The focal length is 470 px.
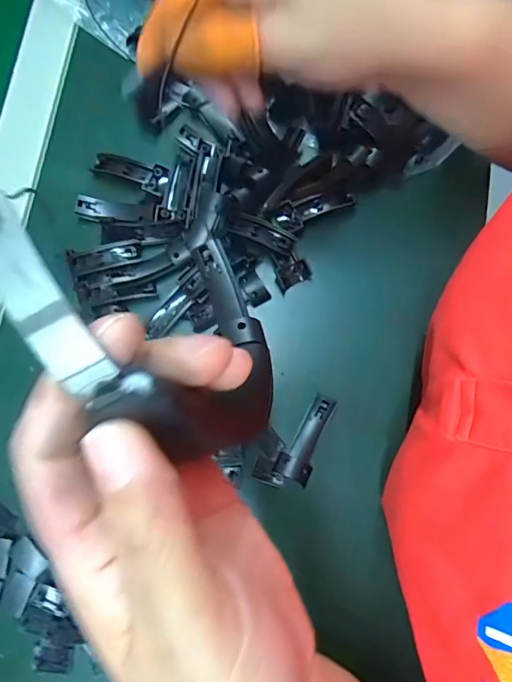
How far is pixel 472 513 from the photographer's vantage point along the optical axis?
7.72 inches

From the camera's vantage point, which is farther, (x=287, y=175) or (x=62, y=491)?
(x=287, y=175)

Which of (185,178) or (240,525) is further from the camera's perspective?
(185,178)

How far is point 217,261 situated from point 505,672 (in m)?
0.20

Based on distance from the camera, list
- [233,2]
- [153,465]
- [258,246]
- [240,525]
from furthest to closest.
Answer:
[258,246] > [233,2] > [240,525] > [153,465]

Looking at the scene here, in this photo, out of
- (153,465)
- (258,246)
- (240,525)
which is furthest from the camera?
(258,246)

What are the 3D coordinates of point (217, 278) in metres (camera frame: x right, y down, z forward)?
(-0.019, -0.032, 0.241)

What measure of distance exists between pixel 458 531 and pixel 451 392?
0.06m

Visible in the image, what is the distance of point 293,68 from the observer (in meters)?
0.23

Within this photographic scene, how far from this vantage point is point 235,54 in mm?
226

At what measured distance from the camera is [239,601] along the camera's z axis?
12.4 centimetres

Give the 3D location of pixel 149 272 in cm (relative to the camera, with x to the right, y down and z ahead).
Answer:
(-7.7, -5.0, 34.3)

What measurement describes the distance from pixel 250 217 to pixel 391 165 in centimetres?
11.6

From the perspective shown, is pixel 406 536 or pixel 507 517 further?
pixel 406 536

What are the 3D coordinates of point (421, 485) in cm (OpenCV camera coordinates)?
(7.8, 6.8, 22.3)

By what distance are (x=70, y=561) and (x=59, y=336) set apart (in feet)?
0.81

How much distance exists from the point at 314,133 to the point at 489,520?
30.0 cm

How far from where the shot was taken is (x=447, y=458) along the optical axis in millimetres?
214

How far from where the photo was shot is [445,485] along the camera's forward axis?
0.21 metres

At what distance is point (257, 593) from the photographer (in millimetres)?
136

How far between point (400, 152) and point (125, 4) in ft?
0.86

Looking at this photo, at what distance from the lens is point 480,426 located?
20.5 centimetres

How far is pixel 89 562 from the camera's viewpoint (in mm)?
123
